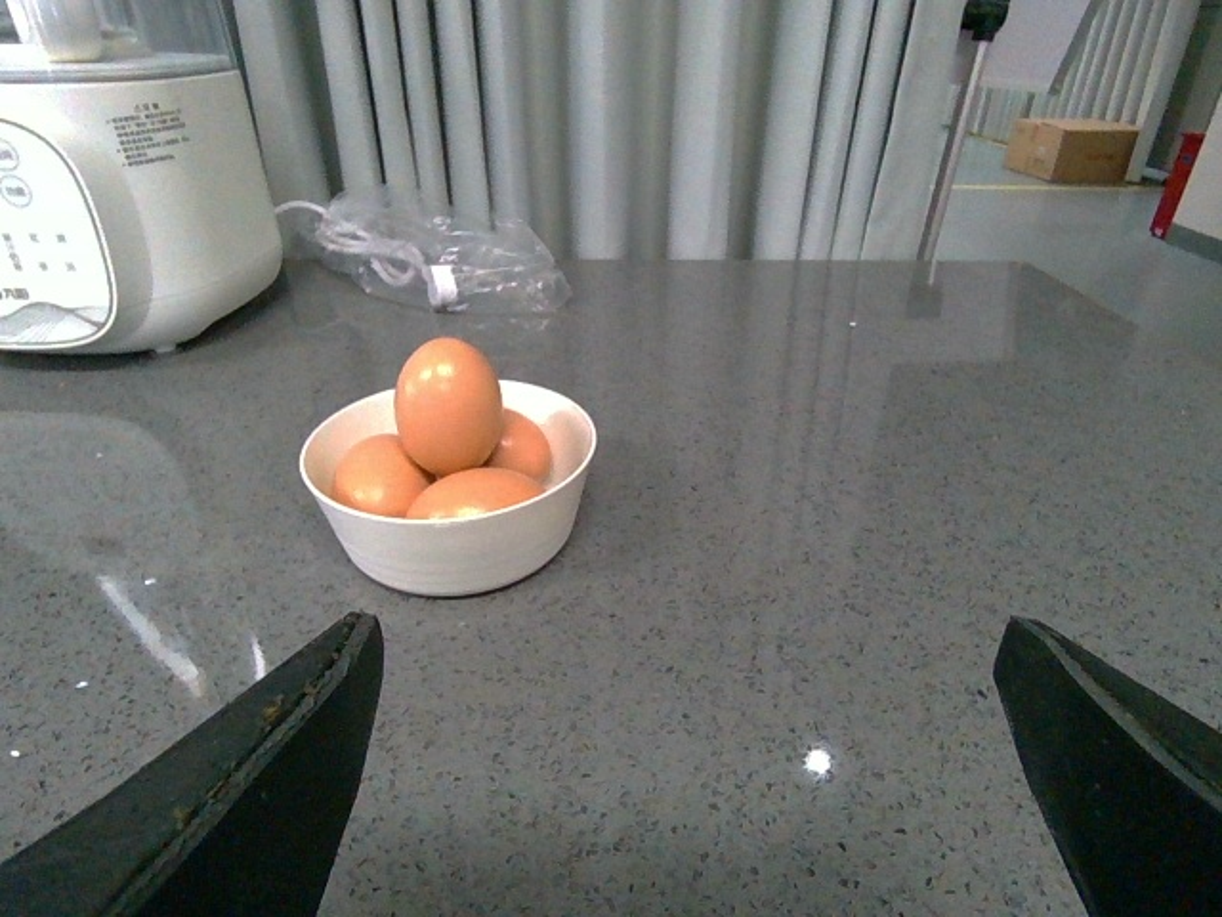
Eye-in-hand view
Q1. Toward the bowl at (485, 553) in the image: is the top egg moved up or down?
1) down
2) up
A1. 1

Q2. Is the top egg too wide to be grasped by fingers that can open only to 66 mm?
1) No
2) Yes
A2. 1

